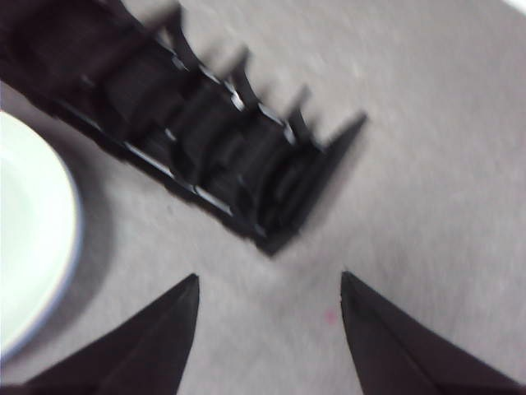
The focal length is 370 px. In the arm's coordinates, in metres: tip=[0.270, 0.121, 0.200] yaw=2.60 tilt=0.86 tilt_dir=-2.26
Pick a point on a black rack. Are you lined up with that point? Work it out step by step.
Black rack: pixel (206, 148)
Going straight down, the gripper lands at: (225, 341)
Gap right in the image ≈ -0.029 m
Gap up in the image ≈ 0.140 m
Image right, in the arm's axes = (cos(yaw), sin(yaw)) = (cos(2.60), sin(2.60)) = (-0.857, 0.516)
Image up, in the arm's axes = (-sin(yaw), cos(yaw)) = (-0.516, -0.857)
Move = gap right × image right + gap up × image up = -0.029 × (-0.857, 0.516) + 0.140 × (-0.516, -0.857) = (-0.047, -0.135) m
Target = tip + move = (0.270, 0.121) + (-0.047, -0.135) = (0.223, -0.014) m
Length of the move = √((-0.047)² + (-0.135)²) = 0.143 m
Lined up (within 0.02 m)? 0.143 ≥ 0.02, so no
